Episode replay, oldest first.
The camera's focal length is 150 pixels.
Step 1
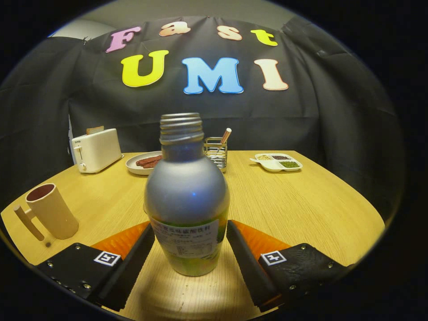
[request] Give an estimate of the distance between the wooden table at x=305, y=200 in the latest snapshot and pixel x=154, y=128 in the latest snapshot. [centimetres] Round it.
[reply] roughly 76 cm
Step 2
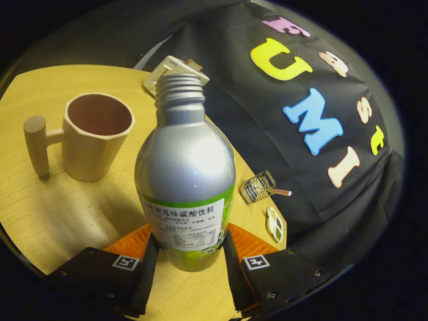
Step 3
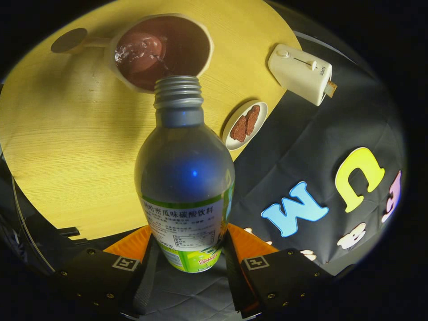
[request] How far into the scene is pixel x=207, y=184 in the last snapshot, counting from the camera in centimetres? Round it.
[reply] roughly 7 cm
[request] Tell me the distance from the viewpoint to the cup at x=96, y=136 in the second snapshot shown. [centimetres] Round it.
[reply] roughly 10 cm
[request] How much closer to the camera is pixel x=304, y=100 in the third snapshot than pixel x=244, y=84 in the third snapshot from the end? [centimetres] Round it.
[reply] 11 cm
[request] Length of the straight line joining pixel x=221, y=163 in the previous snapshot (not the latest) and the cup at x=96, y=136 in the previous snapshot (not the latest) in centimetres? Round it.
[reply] roughly 11 cm
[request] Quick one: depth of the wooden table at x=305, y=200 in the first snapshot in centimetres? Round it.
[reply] roughly 25 cm
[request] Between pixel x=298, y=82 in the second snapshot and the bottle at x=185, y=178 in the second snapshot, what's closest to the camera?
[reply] the bottle at x=185, y=178 in the second snapshot
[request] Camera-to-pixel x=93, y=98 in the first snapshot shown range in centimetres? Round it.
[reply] roughly 65 cm
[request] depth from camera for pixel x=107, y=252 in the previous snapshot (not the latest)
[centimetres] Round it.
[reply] roughly 6 cm
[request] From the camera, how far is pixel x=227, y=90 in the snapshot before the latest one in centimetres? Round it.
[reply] roughly 68 cm
